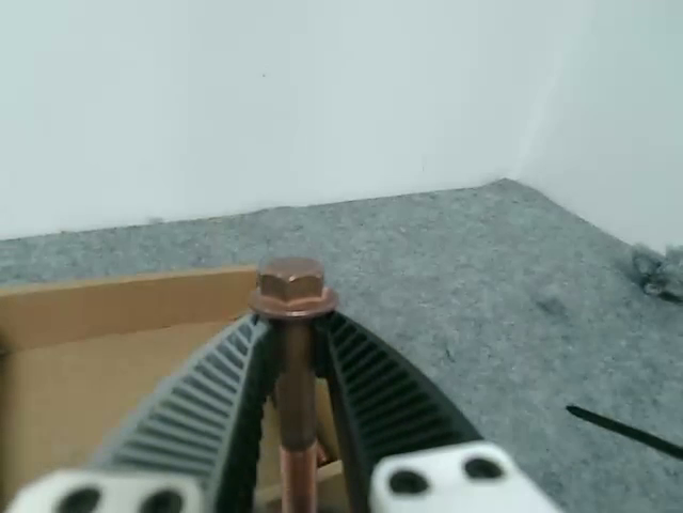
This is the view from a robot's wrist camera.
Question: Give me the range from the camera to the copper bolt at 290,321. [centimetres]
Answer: Looking through the camera, the copper bolt at 290,321 is about 11.4 cm away.

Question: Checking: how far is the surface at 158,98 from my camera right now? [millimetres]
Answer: The distance from the camera to the surface at 158,98 is 360 mm.

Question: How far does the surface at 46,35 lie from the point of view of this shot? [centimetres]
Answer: The camera is separated from the surface at 46,35 by 30.0 cm.

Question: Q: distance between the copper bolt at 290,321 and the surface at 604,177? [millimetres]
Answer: The vector from the copper bolt at 290,321 to the surface at 604,177 has a length of 588 mm.

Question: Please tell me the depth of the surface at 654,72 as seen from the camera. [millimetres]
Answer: The surface at 654,72 has a depth from the camera of 519 mm.

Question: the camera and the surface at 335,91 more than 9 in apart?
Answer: yes

